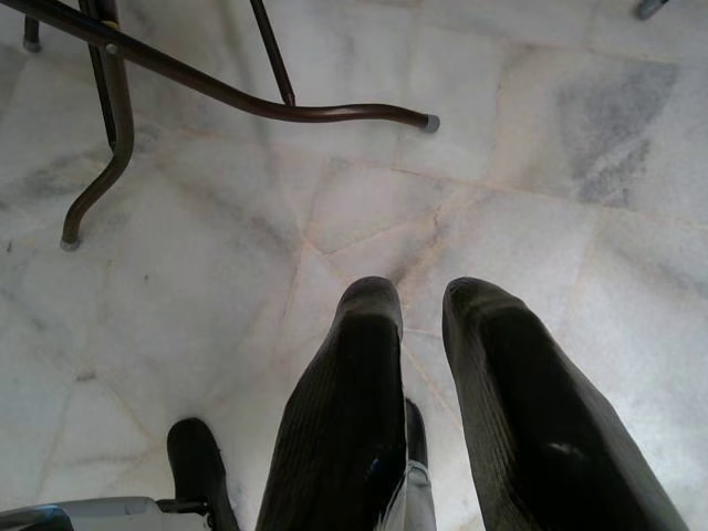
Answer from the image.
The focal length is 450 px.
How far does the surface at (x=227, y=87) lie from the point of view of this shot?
The camera is 21.0 inches from the surface at (x=227, y=87).

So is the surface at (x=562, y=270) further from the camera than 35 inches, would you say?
No.

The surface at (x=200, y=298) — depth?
28.0 inches, roughly.

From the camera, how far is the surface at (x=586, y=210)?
The depth is 26.3 inches.

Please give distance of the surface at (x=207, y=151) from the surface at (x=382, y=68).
roughly 13.2 inches

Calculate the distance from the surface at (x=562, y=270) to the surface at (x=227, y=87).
Somewhere around 20.6 inches.

